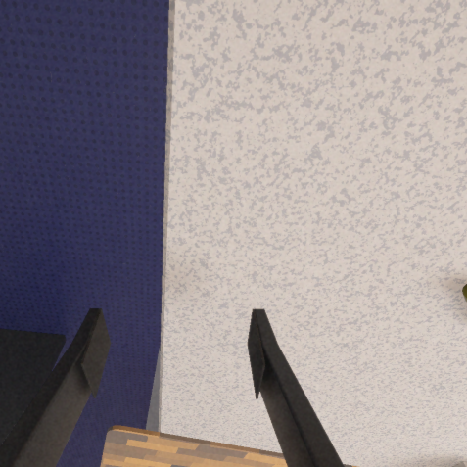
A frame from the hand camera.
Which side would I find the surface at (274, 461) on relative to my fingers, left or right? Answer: right
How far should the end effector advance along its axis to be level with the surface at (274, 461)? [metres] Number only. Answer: 0.019
